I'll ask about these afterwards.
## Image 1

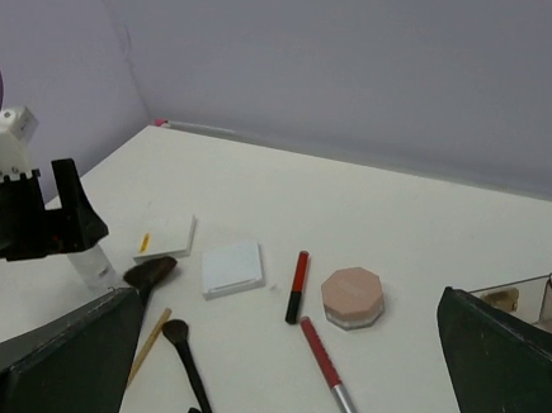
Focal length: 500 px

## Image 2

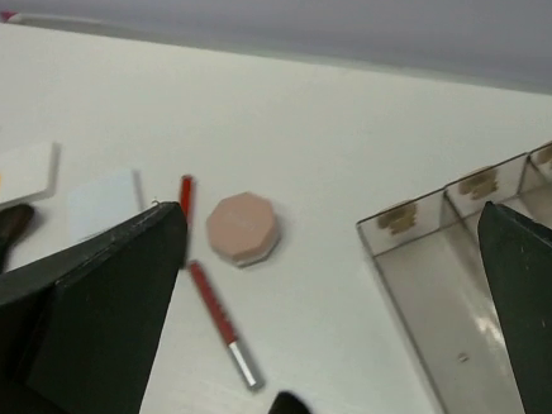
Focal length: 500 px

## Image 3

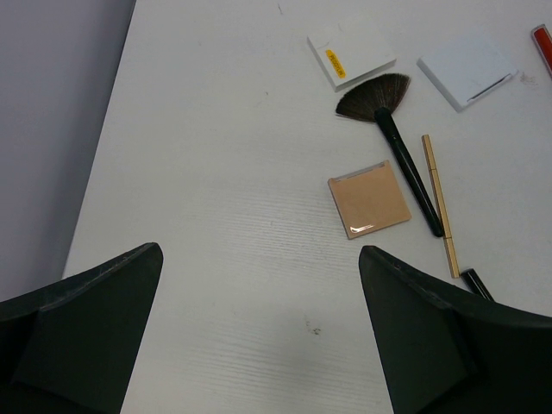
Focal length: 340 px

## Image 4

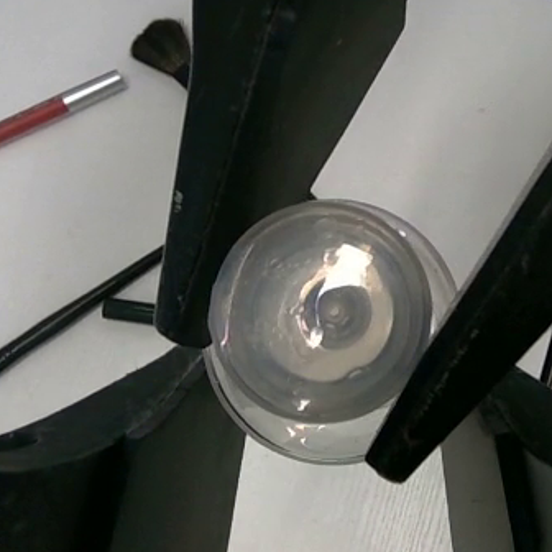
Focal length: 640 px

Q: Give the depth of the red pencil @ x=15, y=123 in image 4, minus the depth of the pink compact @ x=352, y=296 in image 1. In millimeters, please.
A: -119 millimetres
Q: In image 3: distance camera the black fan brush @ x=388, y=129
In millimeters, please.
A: 357 millimetres
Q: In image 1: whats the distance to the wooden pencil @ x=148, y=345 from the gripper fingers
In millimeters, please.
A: 449 millimetres
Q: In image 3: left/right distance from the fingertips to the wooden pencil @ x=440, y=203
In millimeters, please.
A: right by 176 millimetres
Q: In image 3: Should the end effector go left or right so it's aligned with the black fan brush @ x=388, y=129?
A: right
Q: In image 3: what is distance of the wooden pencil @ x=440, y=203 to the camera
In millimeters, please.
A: 342 millimetres
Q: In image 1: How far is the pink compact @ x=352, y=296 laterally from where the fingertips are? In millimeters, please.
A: right by 67 millimetres
